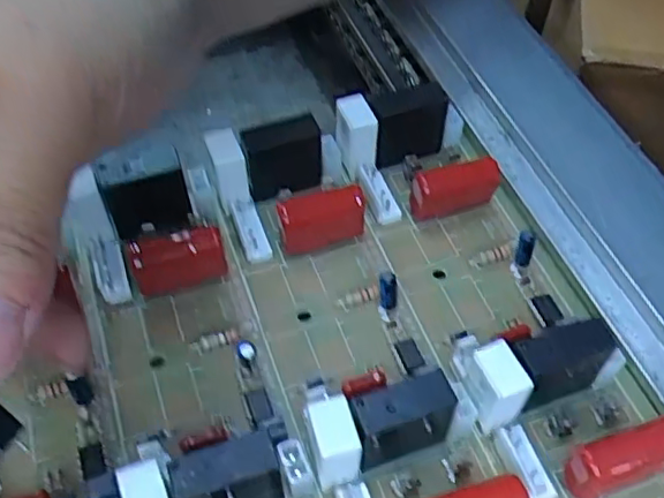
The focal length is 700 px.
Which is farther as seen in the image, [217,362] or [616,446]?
[217,362]

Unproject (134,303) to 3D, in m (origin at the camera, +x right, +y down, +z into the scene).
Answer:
(-0.060, 0.017, 0.213)

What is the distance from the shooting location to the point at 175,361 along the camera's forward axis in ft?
0.66

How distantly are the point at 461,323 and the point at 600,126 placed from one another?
3.47 inches

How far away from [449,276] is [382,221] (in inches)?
1.13

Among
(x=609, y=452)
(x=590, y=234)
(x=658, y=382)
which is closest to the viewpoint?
(x=609, y=452)

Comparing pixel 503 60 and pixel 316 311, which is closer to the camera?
pixel 316 311

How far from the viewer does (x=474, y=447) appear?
18.7 cm

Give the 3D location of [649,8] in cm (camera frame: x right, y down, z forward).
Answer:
(34.9, -26.4, 77.2)

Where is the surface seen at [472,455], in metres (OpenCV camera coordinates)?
(0.037, 0.055, 0.187)

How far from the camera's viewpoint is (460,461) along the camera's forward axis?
0.19m

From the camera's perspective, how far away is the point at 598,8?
29.72 inches

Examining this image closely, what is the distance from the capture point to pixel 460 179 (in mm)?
221

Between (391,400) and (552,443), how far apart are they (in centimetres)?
5.1

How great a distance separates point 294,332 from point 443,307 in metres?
0.05

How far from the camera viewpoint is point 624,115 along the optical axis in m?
0.77

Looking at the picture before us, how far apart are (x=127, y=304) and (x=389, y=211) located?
87mm

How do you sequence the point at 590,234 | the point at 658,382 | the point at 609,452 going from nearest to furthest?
the point at 609,452, the point at 658,382, the point at 590,234

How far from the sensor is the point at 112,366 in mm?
202

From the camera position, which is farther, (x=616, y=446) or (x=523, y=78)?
(x=523, y=78)

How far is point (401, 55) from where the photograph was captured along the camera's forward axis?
28.8cm

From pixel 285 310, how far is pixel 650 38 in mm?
707

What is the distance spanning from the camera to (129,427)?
191 millimetres
